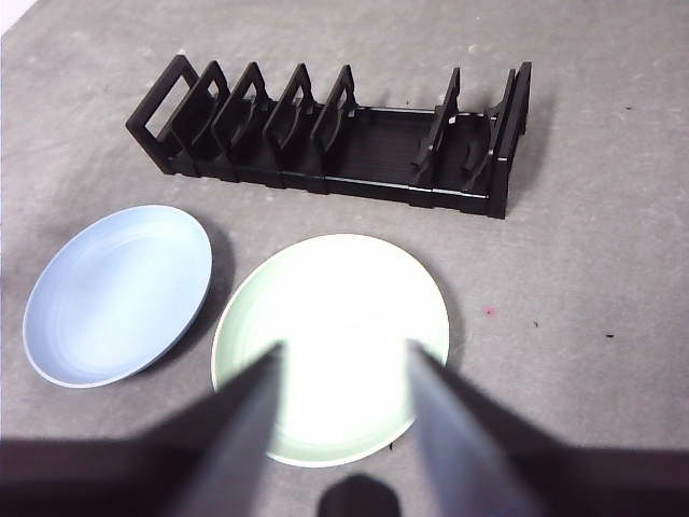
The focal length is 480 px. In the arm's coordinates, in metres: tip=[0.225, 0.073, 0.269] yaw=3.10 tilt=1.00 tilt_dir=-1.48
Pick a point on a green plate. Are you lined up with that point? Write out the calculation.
Green plate: pixel (335, 339)
Spot straight below the gripper: (426, 505)
Offset right in the picture ≈ -0.067 m
Offset up in the picture ≈ 0.130 m
Picture right, in the arm's axes = (cos(yaw), sin(yaw)) = (cos(3.10), sin(3.10)) = (-0.999, 0.042)
Picture up, in the arm's axes = (-sin(yaw), cos(yaw)) = (-0.042, -0.999)
Move = offset right × picture right + offset up × picture up = -0.067 × (-0.999, 0.042) + 0.130 × (-0.042, -0.999) = (0.061, -0.133) m
Goal = tip + move = (0.225, 0.073) + (0.061, -0.133) = (0.286, -0.060) m
Distance to move = √(0.061² + (-0.133)²) = 0.146 m
Lined up (within 0.02 m)? 0.146 ≥ 0.02, so no
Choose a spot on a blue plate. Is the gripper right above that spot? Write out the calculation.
Blue plate: pixel (113, 292)
Spot straight below the gripper: (426, 505)
Offset right in the picture ≈ -0.306 m
Offset up in the picture ≈ 0.205 m
Picture right, in the arm's axes = (cos(yaw), sin(yaw)) = (cos(3.10), sin(3.10)) = (-0.999, 0.042)
Picture up, in the arm's axes = (-sin(yaw), cos(yaw)) = (-0.042, -0.999)
Move = offset right × picture right + offset up × picture up = -0.306 × (-0.999, 0.042) + 0.205 × (-0.042, -0.999) = (0.297, -0.218) m
Goal = tip + move = (0.225, 0.073) + (0.297, -0.218) = (0.522, -0.145) m
Distance to move = √(0.297² + (-0.218)²) = 0.368 m
Lined up (within 0.02 m)? 0.368 ≥ 0.02, so no
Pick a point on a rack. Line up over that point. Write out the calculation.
Rack: pixel (335, 134)
Spot straight below the gripper: (426, 505)
Offset right in the picture ≈ -0.064 m
Offset up in the picture ≈ 0.351 m
Picture right, in the arm's axes = (cos(yaw), sin(yaw)) = (cos(3.10), sin(3.10)) = (-0.999, 0.042)
Picture up, in the arm's axes = (-sin(yaw), cos(yaw)) = (-0.042, -0.999)
Move = offset right × picture right + offset up × picture up = -0.064 × (-0.999, 0.042) + 0.351 × (-0.042, -0.999) = (0.049, -0.353) m
Goal = tip + move = (0.225, 0.073) + (0.049, -0.353) = (0.274, -0.280) m
Distance to move = √(0.049² + (-0.353)²) = 0.356 m
Lined up before the move (within 0.02 m)? 0.356 ≥ 0.02, so no
